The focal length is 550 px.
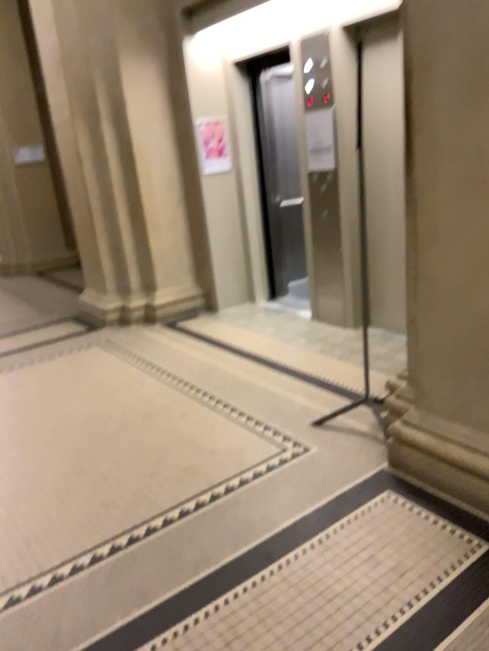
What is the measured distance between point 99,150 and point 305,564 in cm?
412

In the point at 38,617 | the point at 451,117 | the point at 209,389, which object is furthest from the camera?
the point at 209,389

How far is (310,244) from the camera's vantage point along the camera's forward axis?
14.8 feet

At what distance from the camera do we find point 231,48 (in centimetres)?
470

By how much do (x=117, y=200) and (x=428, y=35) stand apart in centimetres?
350

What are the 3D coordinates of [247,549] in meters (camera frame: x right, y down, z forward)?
(0.01, 0.86, 2.04)

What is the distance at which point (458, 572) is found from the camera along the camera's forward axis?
6.00 ft

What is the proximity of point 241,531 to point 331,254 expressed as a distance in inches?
108

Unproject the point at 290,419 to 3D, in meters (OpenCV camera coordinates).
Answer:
(0.25, 0.54, 2.93)

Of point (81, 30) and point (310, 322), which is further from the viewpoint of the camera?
point (81, 30)

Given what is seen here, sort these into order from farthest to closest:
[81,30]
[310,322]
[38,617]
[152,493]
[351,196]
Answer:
1. [81,30]
2. [310,322]
3. [351,196]
4. [152,493]
5. [38,617]

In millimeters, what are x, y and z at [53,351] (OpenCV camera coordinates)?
(-1500, 258, 4320)

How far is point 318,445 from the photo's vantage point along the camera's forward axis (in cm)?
267

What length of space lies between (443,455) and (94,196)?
388 cm

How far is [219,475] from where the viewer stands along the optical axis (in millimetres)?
2504

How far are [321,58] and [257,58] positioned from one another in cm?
93

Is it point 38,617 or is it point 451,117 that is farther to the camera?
point 451,117

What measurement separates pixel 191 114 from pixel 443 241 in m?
3.36

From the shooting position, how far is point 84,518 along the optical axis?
2295mm

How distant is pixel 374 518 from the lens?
2.13 metres

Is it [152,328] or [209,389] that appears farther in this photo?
[152,328]

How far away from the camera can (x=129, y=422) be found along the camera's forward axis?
3088mm

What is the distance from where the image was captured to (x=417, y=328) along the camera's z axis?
8.16 feet
